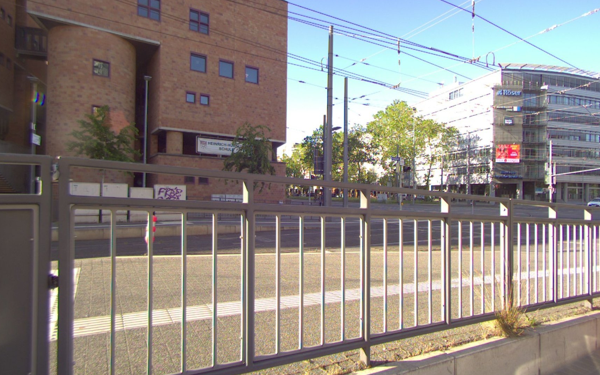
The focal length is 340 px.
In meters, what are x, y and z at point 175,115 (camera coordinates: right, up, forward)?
(-10.37, 5.79, 28.64)

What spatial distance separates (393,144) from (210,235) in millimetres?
58911

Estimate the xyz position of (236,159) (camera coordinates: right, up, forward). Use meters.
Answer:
(-4.75, 1.99, 25.76)

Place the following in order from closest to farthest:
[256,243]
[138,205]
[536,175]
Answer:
[256,243], [138,205], [536,175]

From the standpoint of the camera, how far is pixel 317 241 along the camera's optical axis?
9.48 metres

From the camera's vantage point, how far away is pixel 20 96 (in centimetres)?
3368

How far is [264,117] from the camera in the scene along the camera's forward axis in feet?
109

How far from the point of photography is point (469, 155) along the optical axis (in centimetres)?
7176

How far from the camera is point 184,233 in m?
10.8

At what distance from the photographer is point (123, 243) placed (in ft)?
28.9

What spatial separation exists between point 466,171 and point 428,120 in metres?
14.1

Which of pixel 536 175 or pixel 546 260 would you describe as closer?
pixel 546 260

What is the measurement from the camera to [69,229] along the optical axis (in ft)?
30.9

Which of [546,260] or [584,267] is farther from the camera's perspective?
[546,260]

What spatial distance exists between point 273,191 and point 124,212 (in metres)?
21.4

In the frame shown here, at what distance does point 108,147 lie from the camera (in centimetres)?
2154

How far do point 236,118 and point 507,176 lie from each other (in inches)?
2262

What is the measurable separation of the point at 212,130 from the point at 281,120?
24.1 feet

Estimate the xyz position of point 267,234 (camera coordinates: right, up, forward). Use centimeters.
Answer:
(-104, -142, 1089)

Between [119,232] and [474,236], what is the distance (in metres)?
10.9

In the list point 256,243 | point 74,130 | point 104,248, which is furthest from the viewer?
point 74,130

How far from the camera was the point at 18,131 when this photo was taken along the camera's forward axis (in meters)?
33.6

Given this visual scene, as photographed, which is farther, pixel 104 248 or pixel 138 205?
pixel 138 205
